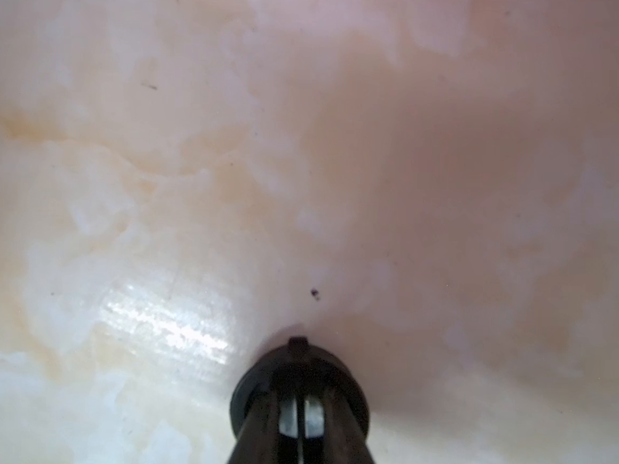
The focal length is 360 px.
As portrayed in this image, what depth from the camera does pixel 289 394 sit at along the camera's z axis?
0.301ft

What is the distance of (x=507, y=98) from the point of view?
3.23 inches

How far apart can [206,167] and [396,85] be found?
0.161ft

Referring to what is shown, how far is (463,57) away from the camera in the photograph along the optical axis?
80mm

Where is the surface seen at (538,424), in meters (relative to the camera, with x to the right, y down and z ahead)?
(0.061, 0.048, 0.102)

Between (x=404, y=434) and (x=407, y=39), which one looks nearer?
(x=407, y=39)

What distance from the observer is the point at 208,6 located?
7.9cm

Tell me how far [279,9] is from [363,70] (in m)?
0.02

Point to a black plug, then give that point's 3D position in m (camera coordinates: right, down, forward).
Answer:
[290,418], at (-0.005, 0.043, 0.093)

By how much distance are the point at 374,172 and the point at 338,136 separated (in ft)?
0.04

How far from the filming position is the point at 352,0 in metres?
0.08

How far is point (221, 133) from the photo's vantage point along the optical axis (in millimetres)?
86

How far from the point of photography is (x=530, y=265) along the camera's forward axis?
91 millimetres

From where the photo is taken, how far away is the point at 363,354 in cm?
9.9

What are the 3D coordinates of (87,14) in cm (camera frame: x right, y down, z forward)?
(-5.3, -4.8, 8.0)

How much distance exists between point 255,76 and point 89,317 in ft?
0.25
